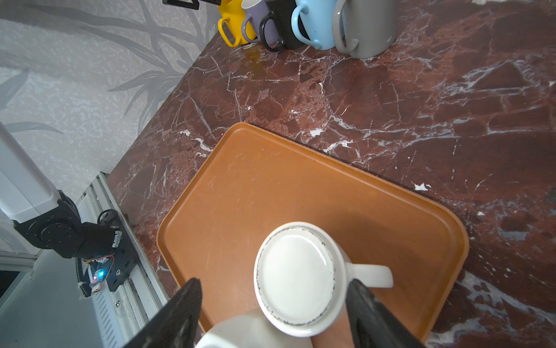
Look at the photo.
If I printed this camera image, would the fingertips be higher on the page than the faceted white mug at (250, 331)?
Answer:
Yes
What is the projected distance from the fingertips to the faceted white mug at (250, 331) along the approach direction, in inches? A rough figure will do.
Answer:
1 inch
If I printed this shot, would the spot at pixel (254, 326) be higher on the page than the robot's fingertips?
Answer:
No
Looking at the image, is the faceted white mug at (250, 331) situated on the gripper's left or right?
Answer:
Left
